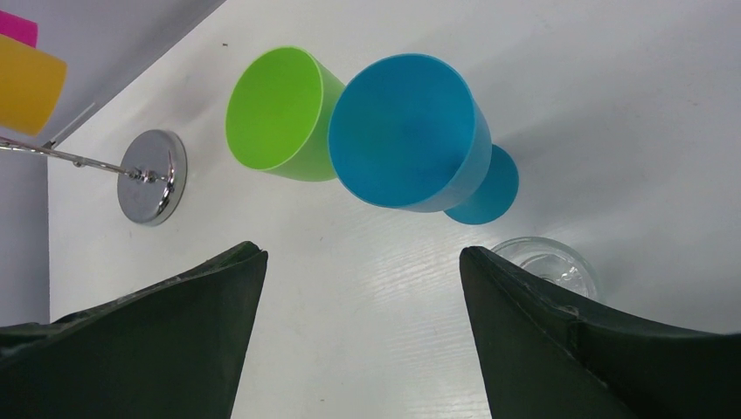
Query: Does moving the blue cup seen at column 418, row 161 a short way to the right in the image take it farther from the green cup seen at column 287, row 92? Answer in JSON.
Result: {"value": "yes"}
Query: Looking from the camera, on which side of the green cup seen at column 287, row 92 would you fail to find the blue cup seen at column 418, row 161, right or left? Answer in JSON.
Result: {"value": "left"}
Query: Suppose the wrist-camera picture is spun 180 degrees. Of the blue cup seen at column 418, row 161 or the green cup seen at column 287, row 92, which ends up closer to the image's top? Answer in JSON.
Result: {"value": "the blue cup"}
